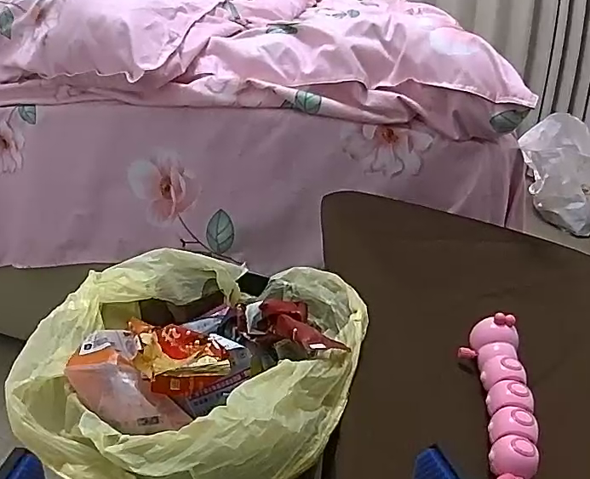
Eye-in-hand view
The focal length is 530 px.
<question>Quick check: how far is the surface at <176, 197> from the surface at <434, 280>? Roughly is fine. Say it as you would aloud.</question>
<answer>Seventeen inches.</answer>
<question>Report the depth value at the surface at <434, 280>. Roughly is fine. Say it as you would aloud.</question>
<answer>Eighteen inches.</answer>
<question>Which one is deeper in the image, the surface at <254, 19> or the surface at <163, 329>?</question>
<answer>The surface at <254, 19>.</answer>
<question>What is the Euclidean distance between the surface at <254, 19> and the surface at <504, 407>? Roughly is fine. Say it as you would aloud.</question>
<answer>Thirty-one inches.</answer>
<question>distance from camera to the surface at <176, 197>? Roughly is fine. Say it as you would aloud.</question>
<answer>Twenty-nine inches.</answer>
<question>does the surface at <535, 86> sit further than 60 inches away from the lens</question>
<answer>Yes.</answer>
<question>Which one is closer up, the surface at <504, 407> or the surface at <138, 265>?</question>
<answer>The surface at <504, 407>.</answer>
